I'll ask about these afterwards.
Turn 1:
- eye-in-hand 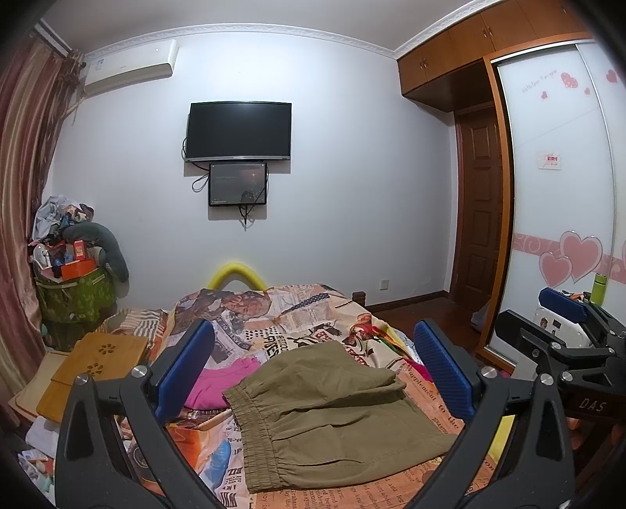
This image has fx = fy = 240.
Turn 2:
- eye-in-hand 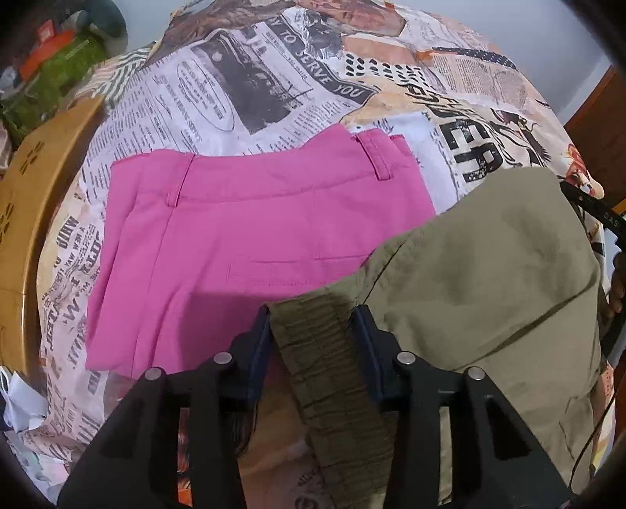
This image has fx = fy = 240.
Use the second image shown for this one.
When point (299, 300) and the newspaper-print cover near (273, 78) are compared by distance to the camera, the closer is point (299, 300).
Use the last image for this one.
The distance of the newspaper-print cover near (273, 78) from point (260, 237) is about 0.7 ft.
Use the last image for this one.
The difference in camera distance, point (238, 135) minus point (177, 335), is 0.3 ft.
